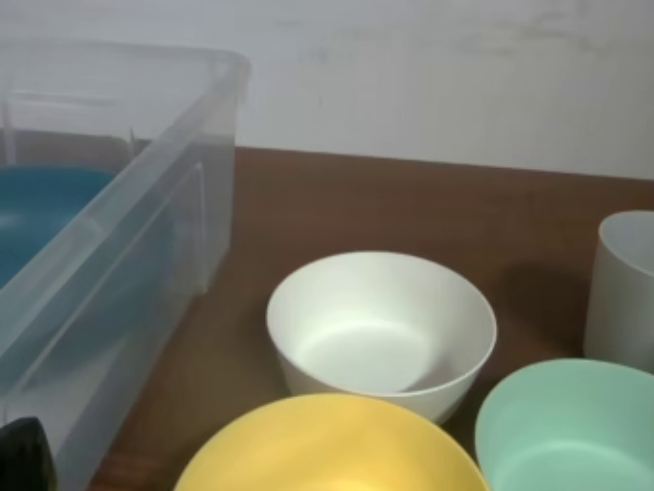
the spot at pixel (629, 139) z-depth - 57 cm
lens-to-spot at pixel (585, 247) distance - 48 cm
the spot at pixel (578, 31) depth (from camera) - 53 cm
